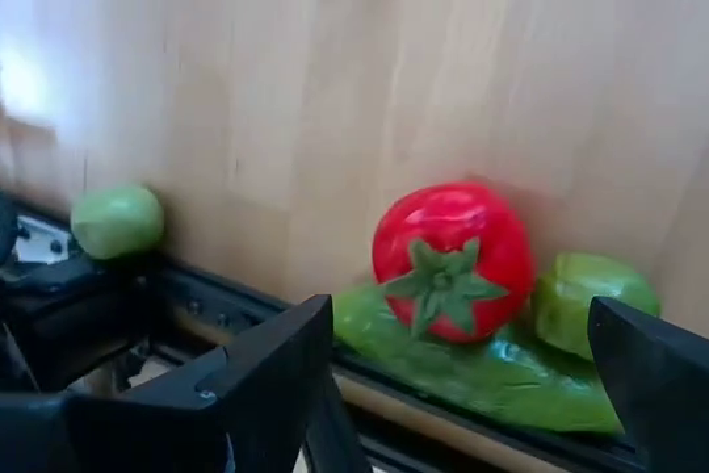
Question: Which direction, right or left, would you tug the lime located at <570, 292> to get it farther from the middle of the image?
Answer: right

Question: From the middle of the image, which direction, right or left, should a sideways sweep go so that it meets the long cucumber located at <477, 371> on its way to the border?
Answer: right

Question: Someone told to hand over the left one of the red tomato located at <452, 260> and the lime located at <570, 292>, as seen in this photo, gives the red tomato located at <452, 260>. Was that wrong?
Answer: no

